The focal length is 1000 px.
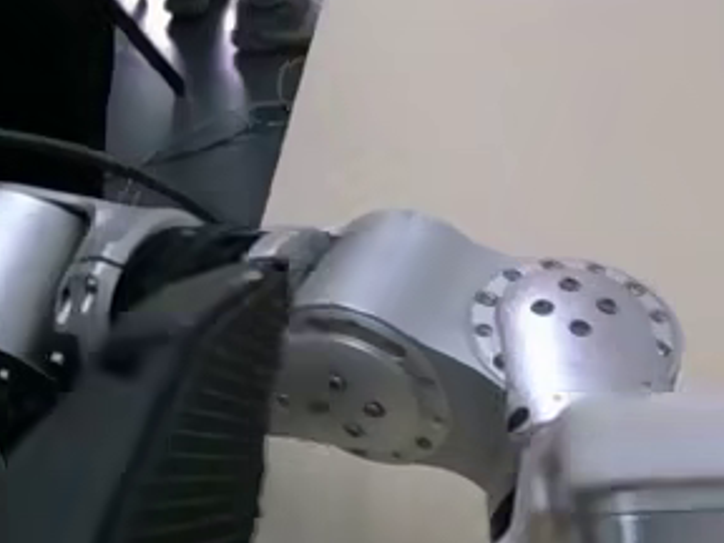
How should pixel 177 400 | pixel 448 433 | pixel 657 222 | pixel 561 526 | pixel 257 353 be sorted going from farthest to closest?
pixel 657 222 > pixel 448 433 > pixel 561 526 > pixel 257 353 > pixel 177 400

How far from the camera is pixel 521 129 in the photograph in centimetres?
56.3

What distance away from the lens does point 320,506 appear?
38.8 cm

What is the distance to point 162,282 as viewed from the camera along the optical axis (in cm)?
28.7

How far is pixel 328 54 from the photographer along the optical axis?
0.64 m

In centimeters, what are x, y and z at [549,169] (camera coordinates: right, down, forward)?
(10.3, -5.5, 53.3)

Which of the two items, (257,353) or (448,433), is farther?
(448,433)

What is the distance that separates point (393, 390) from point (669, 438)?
111 mm

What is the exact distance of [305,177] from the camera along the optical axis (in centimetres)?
54.2

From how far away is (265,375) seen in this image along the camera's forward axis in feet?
0.33

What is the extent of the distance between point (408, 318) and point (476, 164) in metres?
0.31

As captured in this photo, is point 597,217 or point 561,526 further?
point 597,217

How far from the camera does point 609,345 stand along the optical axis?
0.24 m

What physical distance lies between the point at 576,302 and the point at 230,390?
0.17 meters

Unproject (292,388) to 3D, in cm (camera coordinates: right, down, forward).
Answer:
(-1.7, 3.0, 26.2)

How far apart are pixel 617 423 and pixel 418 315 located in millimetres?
101

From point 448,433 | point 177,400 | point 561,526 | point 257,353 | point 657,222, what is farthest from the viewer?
point 657,222

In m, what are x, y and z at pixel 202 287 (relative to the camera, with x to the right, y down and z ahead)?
(-0.015, 0.001, 0.094)

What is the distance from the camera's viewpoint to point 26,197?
31.4 centimetres

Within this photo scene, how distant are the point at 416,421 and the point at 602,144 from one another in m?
0.34

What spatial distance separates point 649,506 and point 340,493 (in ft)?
0.85

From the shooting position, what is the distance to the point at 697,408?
147 mm

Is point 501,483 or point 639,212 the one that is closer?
point 501,483
